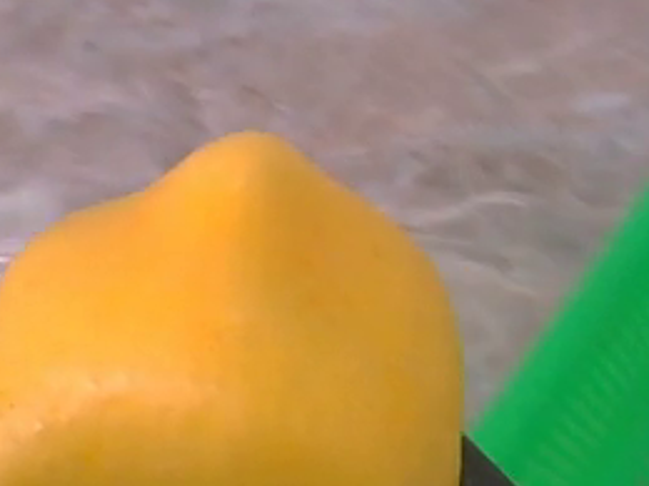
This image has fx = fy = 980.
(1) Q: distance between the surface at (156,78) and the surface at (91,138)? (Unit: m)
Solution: 0.055 meters.
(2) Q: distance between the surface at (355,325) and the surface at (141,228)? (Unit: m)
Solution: 0.020 meters.
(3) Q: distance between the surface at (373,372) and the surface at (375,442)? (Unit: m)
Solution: 0.006 meters.
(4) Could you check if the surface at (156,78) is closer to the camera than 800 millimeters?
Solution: Yes.
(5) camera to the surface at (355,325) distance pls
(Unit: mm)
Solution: 83 millimeters.
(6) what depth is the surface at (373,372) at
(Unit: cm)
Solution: 8.1 centimeters.
